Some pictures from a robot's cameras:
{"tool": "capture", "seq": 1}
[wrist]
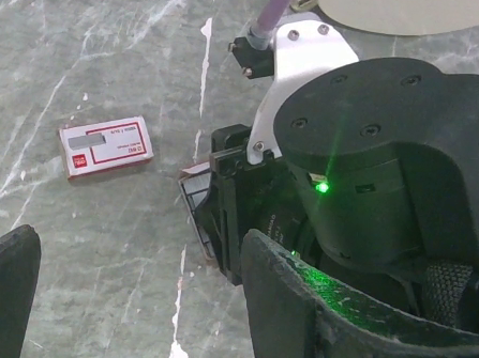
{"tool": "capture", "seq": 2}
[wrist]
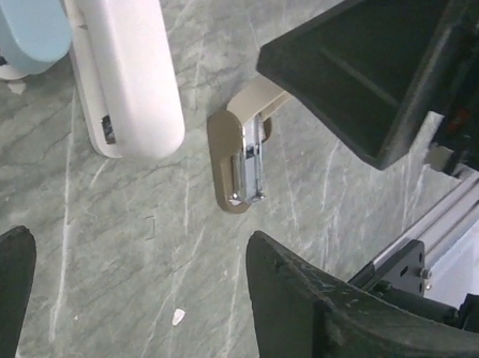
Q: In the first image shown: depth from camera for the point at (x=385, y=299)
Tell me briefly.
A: Depth: 20.0 cm.
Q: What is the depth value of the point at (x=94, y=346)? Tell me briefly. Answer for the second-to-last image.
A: About 32.7 cm from the camera.
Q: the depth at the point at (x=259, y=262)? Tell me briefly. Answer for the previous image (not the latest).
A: Roughly 12.7 cm.
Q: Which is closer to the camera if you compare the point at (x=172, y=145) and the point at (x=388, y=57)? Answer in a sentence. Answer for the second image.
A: The nearer one is the point at (x=388, y=57).
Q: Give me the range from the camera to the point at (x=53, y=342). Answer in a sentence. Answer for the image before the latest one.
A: It's 31.4 cm away.
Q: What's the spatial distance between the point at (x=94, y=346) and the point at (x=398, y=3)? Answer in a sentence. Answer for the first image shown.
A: The distance is about 39.9 cm.
